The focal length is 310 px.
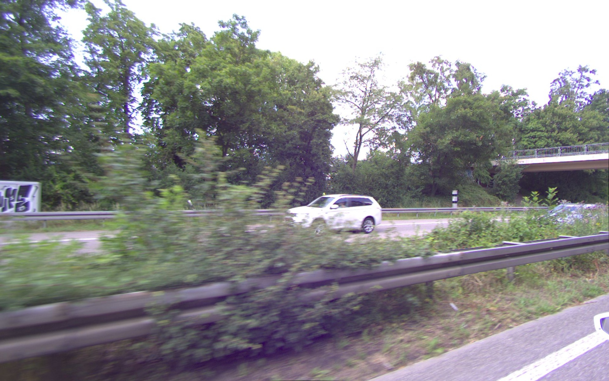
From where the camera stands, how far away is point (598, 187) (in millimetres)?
50220

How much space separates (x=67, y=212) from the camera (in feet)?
43.0

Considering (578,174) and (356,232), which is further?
(578,174)

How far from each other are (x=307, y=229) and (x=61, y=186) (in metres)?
17.1

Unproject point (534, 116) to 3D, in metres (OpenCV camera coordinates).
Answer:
(31.80, -10.25, 43.56)

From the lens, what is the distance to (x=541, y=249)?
16.7 ft

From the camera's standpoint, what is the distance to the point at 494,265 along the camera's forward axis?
4967mm

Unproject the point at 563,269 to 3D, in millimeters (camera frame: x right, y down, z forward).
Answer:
(4993, 1426, 6083)

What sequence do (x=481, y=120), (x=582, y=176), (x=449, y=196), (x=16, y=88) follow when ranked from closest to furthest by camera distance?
(x=16, y=88), (x=481, y=120), (x=449, y=196), (x=582, y=176)

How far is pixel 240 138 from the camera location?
1957 cm

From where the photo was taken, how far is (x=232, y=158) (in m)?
23.4

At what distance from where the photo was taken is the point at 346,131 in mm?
25331

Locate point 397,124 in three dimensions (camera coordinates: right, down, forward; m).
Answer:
(6.55, -4.69, 22.41)

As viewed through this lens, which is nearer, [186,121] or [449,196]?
[186,121]

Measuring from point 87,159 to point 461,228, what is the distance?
58.7 ft

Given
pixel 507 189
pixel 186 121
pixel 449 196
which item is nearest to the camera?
pixel 186 121

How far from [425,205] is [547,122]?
30385mm

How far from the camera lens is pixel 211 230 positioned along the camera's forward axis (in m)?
2.79

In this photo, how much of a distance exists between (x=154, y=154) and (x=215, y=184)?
17.1 meters

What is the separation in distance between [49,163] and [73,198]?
6.26 ft

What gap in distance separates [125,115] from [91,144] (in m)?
10.2

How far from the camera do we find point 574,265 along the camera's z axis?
622 cm

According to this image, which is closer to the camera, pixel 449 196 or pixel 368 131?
pixel 368 131
